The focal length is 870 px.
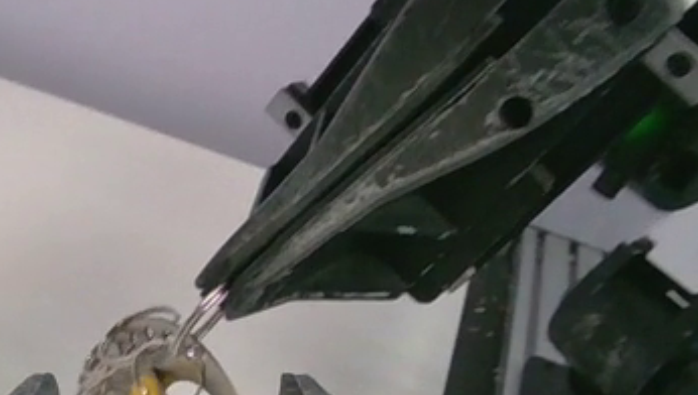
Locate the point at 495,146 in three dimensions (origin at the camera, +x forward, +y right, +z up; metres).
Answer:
(0.210, 0.032, 0.011)

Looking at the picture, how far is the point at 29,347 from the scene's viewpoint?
0.513 m

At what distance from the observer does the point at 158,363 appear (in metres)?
0.196

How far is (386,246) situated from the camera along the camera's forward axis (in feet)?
0.799

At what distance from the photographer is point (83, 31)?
844mm

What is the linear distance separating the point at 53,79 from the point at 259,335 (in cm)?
42.5

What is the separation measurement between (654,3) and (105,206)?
533 millimetres

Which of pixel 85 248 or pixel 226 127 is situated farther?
pixel 226 127

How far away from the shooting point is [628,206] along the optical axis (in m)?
0.825

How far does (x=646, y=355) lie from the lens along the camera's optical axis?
0.474 metres

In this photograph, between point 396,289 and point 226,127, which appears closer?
point 396,289

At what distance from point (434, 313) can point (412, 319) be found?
2.4 centimetres

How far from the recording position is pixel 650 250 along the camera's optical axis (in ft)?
1.647

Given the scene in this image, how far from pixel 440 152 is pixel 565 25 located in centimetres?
4.0

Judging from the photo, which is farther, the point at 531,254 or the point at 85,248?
the point at 531,254

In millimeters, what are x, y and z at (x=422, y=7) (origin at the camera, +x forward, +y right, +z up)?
(218, 16, 44)

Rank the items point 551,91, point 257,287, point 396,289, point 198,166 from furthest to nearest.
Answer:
point 198,166 > point 396,289 > point 551,91 > point 257,287

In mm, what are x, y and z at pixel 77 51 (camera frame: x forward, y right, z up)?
(853, -270, 146)

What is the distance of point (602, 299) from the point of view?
19.60 inches

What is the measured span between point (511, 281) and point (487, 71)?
0.568 m

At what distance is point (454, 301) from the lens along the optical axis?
2.316 ft

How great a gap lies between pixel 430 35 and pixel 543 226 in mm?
654

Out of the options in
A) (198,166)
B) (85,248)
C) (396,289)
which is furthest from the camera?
(198,166)
